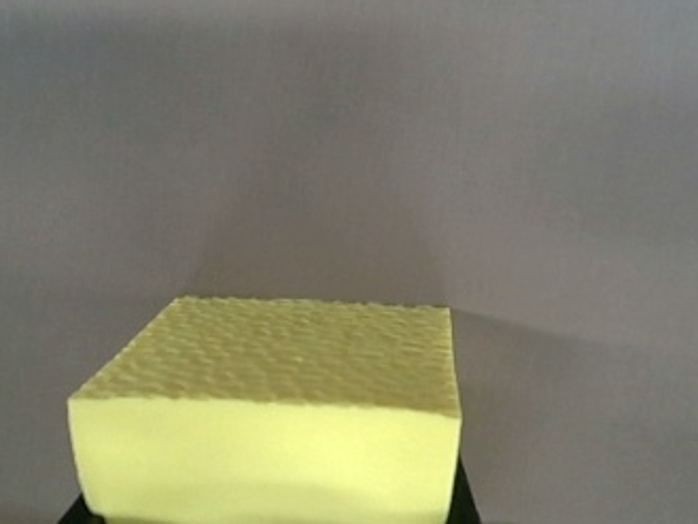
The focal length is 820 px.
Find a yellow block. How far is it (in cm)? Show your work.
Location: (268, 444)
Endpoints: (83, 492), (448, 492)
Size in pixels = 448 − 83 = 365 px
Real size ≈ 5.5 cm
Distance from the camera = focal length × real size ÷ size in pixels = 820 × 5.5 ÷ 365 = 12.4 cm
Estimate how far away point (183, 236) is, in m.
0.176
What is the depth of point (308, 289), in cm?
17.7
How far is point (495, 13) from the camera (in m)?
0.162
